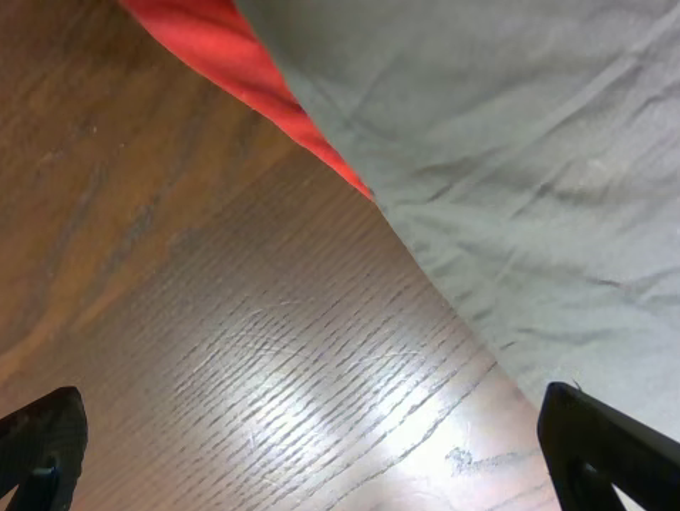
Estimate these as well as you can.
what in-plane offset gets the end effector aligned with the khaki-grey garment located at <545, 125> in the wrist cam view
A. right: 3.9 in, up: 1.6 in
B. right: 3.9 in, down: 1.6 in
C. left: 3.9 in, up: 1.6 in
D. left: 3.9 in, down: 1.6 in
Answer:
A
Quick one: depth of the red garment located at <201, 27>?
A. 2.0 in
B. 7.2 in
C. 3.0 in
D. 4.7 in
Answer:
B
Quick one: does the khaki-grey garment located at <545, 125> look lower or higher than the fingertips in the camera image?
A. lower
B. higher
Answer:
B
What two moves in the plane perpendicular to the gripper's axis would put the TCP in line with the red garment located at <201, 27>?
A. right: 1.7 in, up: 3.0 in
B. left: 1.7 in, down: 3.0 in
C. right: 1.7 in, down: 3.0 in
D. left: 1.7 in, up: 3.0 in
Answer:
D
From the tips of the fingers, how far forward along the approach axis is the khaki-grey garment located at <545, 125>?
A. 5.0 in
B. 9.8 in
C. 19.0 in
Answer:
A
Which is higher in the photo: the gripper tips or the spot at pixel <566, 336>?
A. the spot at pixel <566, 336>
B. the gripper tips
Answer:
A
